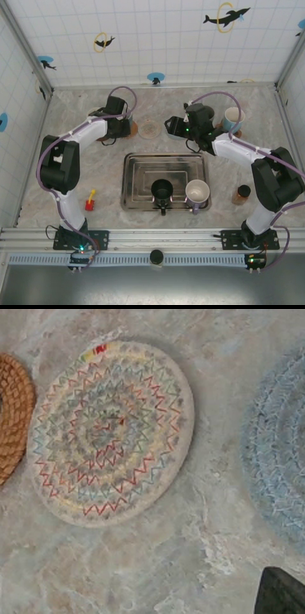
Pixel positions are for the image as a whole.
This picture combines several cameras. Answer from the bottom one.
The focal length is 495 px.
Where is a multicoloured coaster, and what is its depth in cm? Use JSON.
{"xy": [110, 430], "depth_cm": 26.8}
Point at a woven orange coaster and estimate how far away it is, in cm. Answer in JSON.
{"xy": [13, 409], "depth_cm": 32.1}
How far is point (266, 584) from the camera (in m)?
0.089
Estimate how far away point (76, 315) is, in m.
0.320
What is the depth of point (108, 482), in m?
0.258
